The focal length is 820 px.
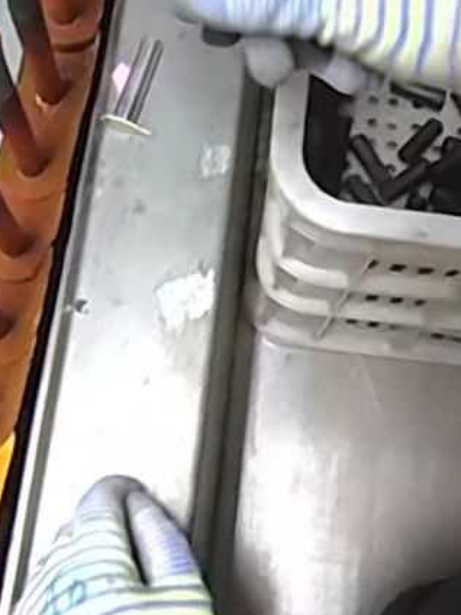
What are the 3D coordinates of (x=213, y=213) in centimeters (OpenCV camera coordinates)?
(-1.1, -6.0, 52.0)

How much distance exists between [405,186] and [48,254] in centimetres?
33.6

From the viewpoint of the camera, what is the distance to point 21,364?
47.8 cm

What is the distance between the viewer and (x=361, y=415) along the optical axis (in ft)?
2.20

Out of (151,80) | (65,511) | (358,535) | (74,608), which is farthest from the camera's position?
(358,535)

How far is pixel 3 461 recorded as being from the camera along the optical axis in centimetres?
45.9

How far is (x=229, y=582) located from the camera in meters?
0.65

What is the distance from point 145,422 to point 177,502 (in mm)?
48

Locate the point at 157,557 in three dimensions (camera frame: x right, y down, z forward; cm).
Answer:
(-3.6, 12.3, 41.3)

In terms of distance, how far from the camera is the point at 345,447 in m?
0.67

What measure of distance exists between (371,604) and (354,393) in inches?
6.16

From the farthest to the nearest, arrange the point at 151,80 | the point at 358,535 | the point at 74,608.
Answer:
the point at 358,535 > the point at 151,80 > the point at 74,608

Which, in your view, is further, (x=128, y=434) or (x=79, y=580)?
(x=128, y=434)

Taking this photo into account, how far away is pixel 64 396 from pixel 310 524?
0.26m

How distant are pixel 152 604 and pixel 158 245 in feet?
0.71

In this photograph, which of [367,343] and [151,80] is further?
[367,343]

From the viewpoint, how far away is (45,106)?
51.5 centimetres

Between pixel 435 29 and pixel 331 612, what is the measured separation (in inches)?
18.66

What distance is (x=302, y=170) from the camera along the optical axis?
411 mm

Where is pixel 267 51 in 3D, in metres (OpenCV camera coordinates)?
(0.015, -0.103, 0.324)

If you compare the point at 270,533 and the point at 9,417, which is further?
the point at 270,533

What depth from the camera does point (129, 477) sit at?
0.47 meters

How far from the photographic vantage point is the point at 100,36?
20.95 inches
